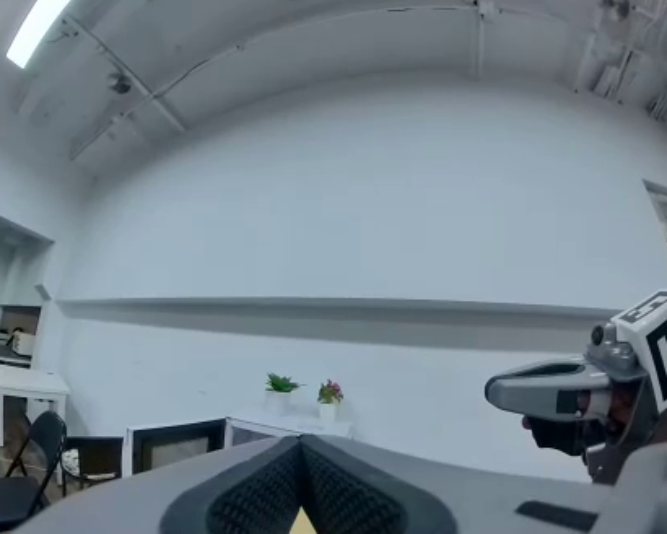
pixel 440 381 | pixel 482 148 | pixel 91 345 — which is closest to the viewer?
pixel 440 381

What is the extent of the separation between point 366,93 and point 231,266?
1.41 metres

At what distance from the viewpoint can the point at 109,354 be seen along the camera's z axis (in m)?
1.32

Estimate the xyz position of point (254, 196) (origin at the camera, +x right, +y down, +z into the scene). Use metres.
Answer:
(-0.430, -0.408, 1.338)

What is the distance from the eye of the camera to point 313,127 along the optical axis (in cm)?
148.3

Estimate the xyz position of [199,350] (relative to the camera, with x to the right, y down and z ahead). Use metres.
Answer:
(-0.750, 0.452, 1.184)

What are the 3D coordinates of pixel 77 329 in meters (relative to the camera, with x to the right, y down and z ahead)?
(-2.390, 0.468, 1.521)

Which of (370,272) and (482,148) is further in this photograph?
(482,148)

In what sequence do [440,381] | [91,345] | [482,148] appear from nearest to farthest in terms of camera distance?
1. [440,381]
2. [482,148]
3. [91,345]

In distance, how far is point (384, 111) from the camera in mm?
1421

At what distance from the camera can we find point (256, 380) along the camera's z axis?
1.06m

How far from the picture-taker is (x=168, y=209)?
4.969ft

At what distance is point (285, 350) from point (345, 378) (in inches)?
12.43

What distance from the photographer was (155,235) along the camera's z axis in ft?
4.74

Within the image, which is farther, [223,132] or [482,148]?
[223,132]

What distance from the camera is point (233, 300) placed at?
1.14 metres

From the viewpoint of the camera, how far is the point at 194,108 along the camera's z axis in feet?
5.88

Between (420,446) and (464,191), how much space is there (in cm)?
113.4

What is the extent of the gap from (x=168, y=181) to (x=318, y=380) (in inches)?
71.88

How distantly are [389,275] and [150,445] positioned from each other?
1000 millimetres

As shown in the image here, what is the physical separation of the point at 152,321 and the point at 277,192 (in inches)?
46.09

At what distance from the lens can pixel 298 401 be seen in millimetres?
985

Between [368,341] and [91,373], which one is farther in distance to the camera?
[91,373]
